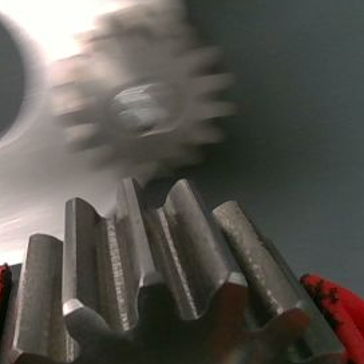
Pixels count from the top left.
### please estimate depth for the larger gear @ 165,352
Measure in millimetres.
The range from the camera to the larger gear @ 165,352 is 69mm.

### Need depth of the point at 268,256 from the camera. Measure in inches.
Along the camera's viewing axis, the point at 268,256 is 3.1in out.

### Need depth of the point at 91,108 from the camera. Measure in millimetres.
The point at 91,108 sits 128mm from the camera.

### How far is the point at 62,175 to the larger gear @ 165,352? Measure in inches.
The distance separating the point at 62,175 and the larger gear @ 165,352 is roughly 4.1in.

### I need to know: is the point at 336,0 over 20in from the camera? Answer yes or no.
no

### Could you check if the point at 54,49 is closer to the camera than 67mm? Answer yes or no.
no

